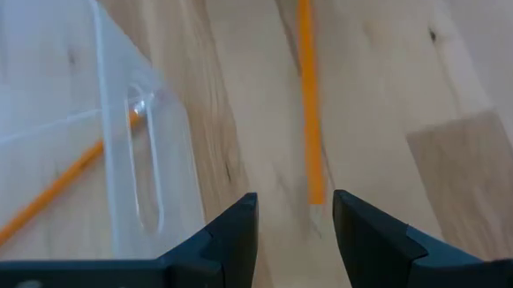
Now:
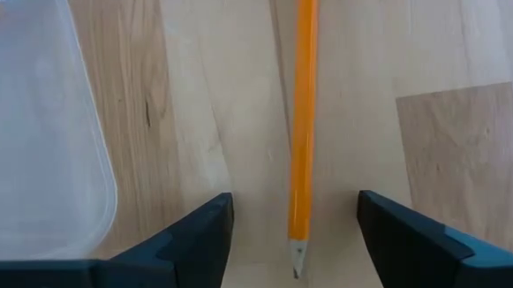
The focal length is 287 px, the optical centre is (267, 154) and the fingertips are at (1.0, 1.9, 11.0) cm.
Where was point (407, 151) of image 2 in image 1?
[424, 177]
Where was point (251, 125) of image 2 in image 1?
[300, 173]
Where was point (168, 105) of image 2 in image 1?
[241, 165]
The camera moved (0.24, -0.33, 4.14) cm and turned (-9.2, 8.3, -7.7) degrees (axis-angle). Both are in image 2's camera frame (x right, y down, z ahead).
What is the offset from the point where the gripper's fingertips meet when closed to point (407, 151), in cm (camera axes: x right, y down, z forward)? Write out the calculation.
Match in image 1: (424, 177)
Lens distortion: small
With the camera's turn undone = (424, 177) rotated by (9.2, -8.3, 7.7) degrees = (372, 148)
Shift in x = 372 - 407 = -35 px
Pixels from centre = 372 - 267 = 105 px
Depth = (focal length × move right - pixels from centre × move ahead) / shift = (287 × 0.24 - 105 × 4.14) / (-35) = (68.88 - 434.7) / (-35) = -365.82 / (-35) = 10.5 cm
Right of the camera = (x - centre x) × depth / focal length = (407 - 267) × 10.5 / 287 = 5.1 cm
Down from the camera = (y - centre y) × depth / focal length = (151 - 154) × 10.5 / 287 = -0.1 cm
Offset = (right, down, depth) - fingertips = (5.1, -0.1, 10.5) - (1.0, 1.9, 11.0) = (4.1, -2.0, -0.5) cm
If I closed now, would that point be between the fingertips? no
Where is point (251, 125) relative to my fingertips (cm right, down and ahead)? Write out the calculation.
Match in image 1: (300, 173)
Lens distortion: small
With the camera's turn undone = (300, 173) rotated by (9.2, -8.3, 7.7) degrees = (259, 128)
Shift in x = 259 - 251 = 8 px, too small to triangulate
Depth by eye ≈ 10.4 cm
Right of the camera = (x - centre x) × depth / focal length = (251 - 267) × 10.4 / 287 = -0.6 cm
Down from the camera = (y - centre y) × depth / focal length = (125 - 154) × 10.4 / 287 = -1.1 cm
Offset = (right, down, depth) - fingertips = (-0.6, -1.1, 10.4) - (1.0, 1.9, 11.0) = (-1.6, -3.0, -0.6) cm
If I closed now, would that point be between the fingertips? no
